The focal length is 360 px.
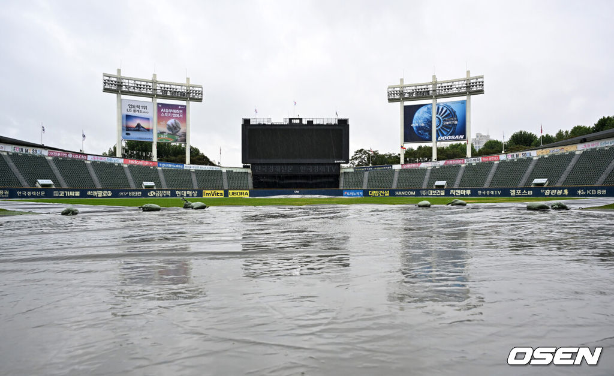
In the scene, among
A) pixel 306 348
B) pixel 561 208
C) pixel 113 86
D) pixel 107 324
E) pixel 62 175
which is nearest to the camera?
pixel 306 348

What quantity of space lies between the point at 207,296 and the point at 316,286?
127 cm

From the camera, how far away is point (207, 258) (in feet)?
20.8

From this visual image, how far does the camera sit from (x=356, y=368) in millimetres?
2305

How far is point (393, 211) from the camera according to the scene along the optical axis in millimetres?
20547

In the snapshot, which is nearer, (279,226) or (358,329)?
(358,329)

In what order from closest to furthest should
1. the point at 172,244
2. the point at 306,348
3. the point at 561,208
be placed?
the point at 306,348 < the point at 172,244 < the point at 561,208

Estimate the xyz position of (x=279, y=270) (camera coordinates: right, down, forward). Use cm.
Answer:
(-41, 122, 525)

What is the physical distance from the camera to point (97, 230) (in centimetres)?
1102

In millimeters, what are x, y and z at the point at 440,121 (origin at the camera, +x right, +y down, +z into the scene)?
(23096, -11522, 61719)

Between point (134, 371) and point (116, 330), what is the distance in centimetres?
84

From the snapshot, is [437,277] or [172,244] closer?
[437,277]

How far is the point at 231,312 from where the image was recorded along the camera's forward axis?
338cm

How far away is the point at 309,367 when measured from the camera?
2305 millimetres

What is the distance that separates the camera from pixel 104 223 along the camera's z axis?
13422 millimetres

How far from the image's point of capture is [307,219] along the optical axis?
608 inches

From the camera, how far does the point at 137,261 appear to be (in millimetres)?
6098

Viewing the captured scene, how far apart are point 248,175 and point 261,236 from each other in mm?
60999

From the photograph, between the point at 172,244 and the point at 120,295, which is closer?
the point at 120,295

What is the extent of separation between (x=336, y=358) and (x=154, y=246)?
6385 millimetres

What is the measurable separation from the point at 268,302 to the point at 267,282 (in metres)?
0.83

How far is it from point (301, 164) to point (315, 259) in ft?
186

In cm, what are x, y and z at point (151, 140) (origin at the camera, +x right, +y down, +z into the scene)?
(-2578, -795, 5906)
